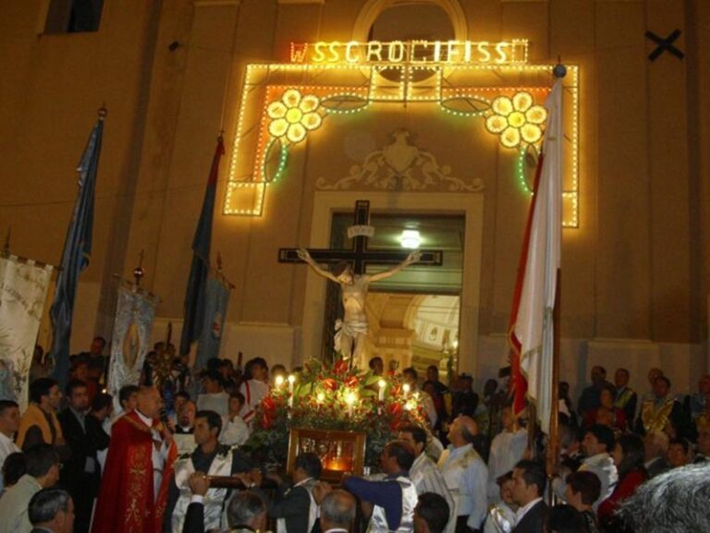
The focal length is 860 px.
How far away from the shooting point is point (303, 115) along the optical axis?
54.4 ft

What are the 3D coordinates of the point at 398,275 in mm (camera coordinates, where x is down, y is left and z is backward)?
(233, -1108, -21641)

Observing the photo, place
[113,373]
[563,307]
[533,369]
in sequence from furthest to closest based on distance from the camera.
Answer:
1. [563,307]
2. [113,373]
3. [533,369]

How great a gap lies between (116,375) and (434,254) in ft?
15.2

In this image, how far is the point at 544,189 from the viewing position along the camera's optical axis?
24.9 feet

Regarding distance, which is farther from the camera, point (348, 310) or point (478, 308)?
point (478, 308)

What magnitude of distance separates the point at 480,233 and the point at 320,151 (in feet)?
11.5

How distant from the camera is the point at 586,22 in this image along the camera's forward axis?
16250mm

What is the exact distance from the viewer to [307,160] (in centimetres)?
1659

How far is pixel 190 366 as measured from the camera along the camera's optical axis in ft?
46.4

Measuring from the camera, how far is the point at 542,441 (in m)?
10.3

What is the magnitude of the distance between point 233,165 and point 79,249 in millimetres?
5738

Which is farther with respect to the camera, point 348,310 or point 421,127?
point 421,127

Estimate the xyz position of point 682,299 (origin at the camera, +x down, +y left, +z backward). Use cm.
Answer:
(57, -559, -1463)

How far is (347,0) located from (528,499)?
44.6 feet

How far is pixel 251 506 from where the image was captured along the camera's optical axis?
4.65 meters

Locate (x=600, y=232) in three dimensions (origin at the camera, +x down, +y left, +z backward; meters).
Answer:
(-0.61, -4.34, -15.18)

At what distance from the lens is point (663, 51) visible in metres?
15.8

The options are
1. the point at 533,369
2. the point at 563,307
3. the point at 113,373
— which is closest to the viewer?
the point at 533,369

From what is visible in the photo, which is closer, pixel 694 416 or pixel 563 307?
pixel 694 416

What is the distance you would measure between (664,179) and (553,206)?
873 cm

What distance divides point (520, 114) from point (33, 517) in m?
12.7

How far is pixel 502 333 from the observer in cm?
1509
